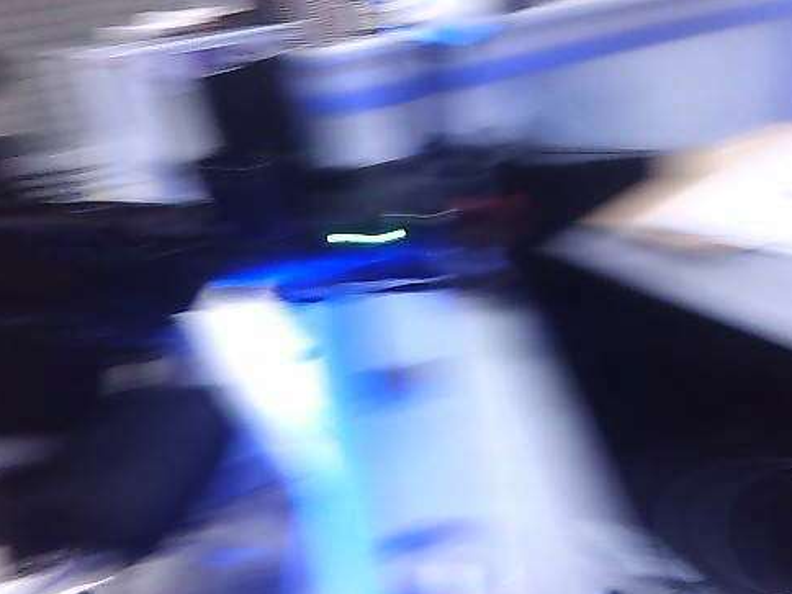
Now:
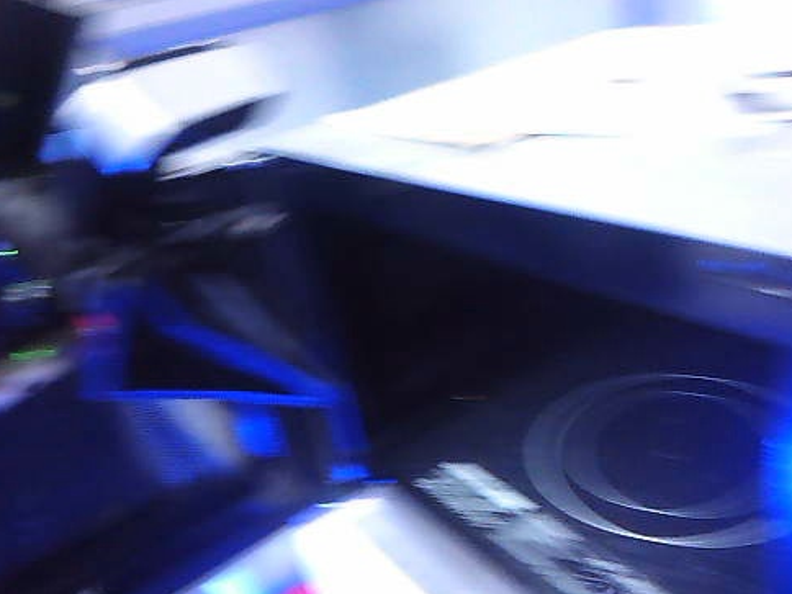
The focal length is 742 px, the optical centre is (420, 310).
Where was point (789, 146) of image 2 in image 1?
out of view
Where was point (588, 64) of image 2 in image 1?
[775, 164]
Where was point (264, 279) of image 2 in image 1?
moved
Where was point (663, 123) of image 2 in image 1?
out of view
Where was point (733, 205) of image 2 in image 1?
out of view
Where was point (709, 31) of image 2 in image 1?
out of view
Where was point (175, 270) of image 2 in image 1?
moved
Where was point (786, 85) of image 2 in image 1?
out of view
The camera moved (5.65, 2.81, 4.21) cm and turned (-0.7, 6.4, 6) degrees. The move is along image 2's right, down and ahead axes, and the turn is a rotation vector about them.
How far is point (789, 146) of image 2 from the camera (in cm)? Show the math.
In image 1: out of view, so can't triangulate
Estimated depth ~ 24.2 cm
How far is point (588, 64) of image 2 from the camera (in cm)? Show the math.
In image 1: (775, 164)
Lens distortion: small
Corrected for the turn = (775, 164) rotated by (0.7, -6.4, -6) degrees = (662, 131)
Parallax in x = 662 - 588 = 74 px
Pixels from centre = 662 - 420 = 242 px
Depth = (focal length * move right - pixels from centre * move ahead) / parallax = (742 * 5.65 - 242 * 4.21) / 74 = (4192.3 - 1018.82) / 74 = 3173.48 / 74 = 42.9 cm
